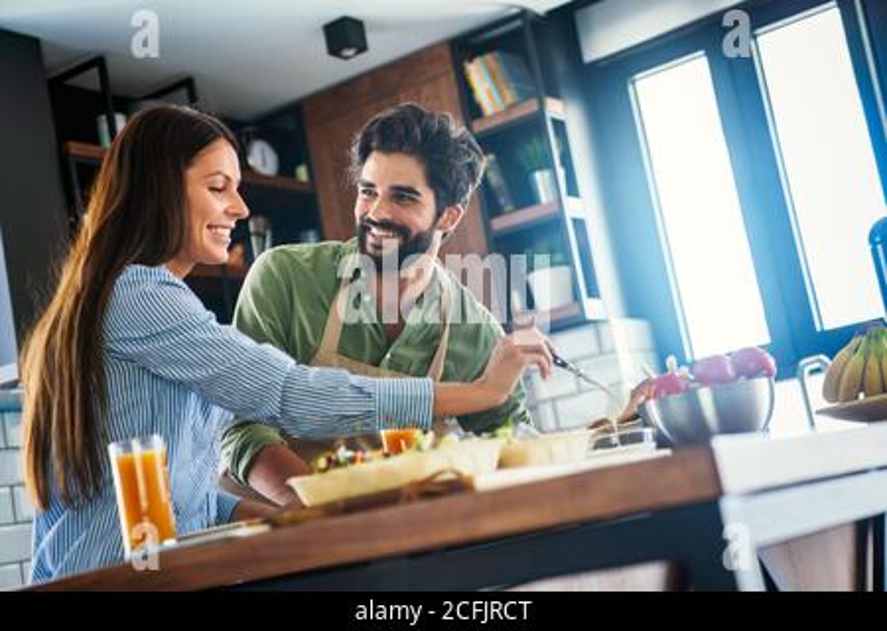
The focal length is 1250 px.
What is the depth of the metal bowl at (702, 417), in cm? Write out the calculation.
Edges: (646, 418), (774, 392)
True size ~ 16.4 cm
Size in the image = sqrt((774 - 646)**2 + (418 - 392)**2) = 131 px
Depth = focal length * true size / size in the image = 1250 * 16.4 / 131 = 156.5 cm
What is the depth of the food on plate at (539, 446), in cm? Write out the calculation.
Edges: (500, 454), (590, 445)
True size ~ 10.2 cm
Size in the image = sqrt((590 - 500)**2 + (454 - 445)**2) = 90 px
Depth = focal length * true size / size in the image = 1250 * 10.2 / 90 = 141.7 cm
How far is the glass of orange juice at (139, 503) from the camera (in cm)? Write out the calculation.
Edges: (135, 438), (152, 546)
True size ~ 13.2 cm
Size in the image = sqrt((152 - 135)**2 + (546 - 438)**2) = 109 px
Depth = focal length * true size / size in the image = 1250 * 13.2 / 109 = 151.4 cm
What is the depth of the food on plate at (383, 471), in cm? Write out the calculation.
Edges: (289, 485), (503, 447)
True size ~ 22.1 cm
Size in the image = sqrt((503 - 289)**2 + (485 - 447)**2) = 217 px
Depth = focal length * true size / size in the image = 1250 * 22.1 / 217 = 127.3 cm
